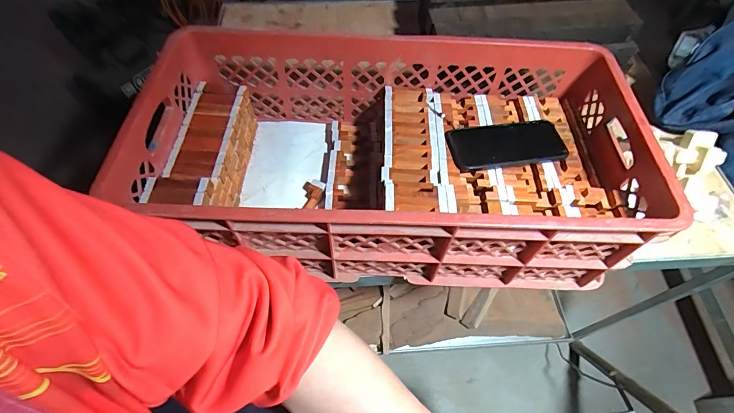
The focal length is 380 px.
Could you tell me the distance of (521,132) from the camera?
562 mm

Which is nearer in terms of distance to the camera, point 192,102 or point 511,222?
point 511,222

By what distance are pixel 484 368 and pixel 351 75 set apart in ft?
3.32

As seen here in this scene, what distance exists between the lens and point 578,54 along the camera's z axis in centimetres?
56.9

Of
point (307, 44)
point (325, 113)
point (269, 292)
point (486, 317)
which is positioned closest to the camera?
point (269, 292)

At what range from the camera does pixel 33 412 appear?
18.2 centimetres

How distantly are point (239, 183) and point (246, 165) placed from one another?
2.02 inches

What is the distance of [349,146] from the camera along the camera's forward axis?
647mm

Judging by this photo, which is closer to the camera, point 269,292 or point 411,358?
point 269,292

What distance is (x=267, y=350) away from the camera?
0.26 m

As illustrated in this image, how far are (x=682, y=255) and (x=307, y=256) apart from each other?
0.57 metres

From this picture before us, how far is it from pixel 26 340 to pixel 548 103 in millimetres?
677

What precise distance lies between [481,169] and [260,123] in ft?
1.32

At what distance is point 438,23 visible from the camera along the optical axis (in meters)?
0.70

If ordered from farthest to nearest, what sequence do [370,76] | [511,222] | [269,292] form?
[370,76], [511,222], [269,292]

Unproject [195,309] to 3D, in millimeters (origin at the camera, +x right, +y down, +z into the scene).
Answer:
(-108, 64, 235)

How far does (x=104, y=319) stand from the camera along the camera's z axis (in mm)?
197

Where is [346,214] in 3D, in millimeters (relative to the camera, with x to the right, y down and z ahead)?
(-21, 8, 390)

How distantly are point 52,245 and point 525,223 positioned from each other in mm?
382

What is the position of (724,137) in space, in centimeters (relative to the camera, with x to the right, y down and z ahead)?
(63.6, -12.2, 66.7)

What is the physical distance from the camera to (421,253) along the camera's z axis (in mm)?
479

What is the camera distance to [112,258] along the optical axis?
0.654 ft
